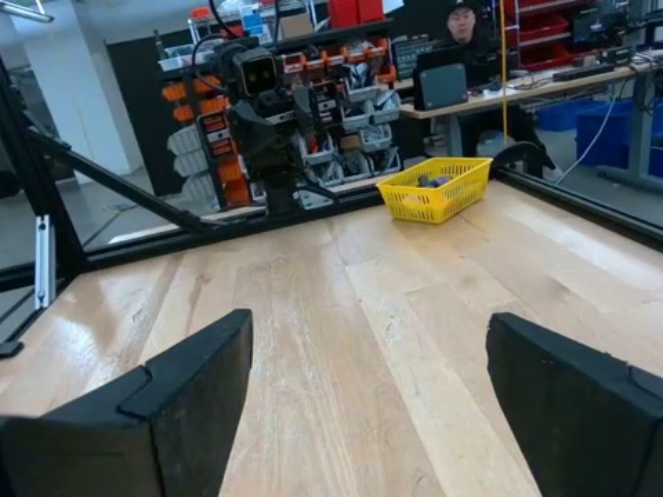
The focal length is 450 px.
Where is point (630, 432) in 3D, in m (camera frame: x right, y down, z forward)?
(0.041, 0.025, 0.061)

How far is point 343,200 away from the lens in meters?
0.745

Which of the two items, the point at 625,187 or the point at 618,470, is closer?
the point at 618,470

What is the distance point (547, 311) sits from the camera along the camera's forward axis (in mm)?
384

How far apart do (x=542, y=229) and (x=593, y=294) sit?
0.155 meters

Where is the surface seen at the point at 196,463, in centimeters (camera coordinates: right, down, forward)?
(-2.2, 3.5, 7.2)

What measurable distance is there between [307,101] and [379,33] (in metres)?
2.473

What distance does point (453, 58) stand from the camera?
2.497 metres

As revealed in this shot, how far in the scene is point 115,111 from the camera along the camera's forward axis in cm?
459.1

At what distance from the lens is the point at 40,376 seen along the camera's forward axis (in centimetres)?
42.5

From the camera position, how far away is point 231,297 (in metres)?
0.510

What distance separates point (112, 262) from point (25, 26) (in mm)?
4967

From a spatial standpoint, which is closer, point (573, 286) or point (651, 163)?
point (573, 286)

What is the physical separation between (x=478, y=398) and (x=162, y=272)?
0.467m

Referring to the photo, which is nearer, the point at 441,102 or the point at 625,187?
the point at 441,102

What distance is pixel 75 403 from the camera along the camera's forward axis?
61 millimetres

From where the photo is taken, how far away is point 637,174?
282.8cm

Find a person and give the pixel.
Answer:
(466, 25)
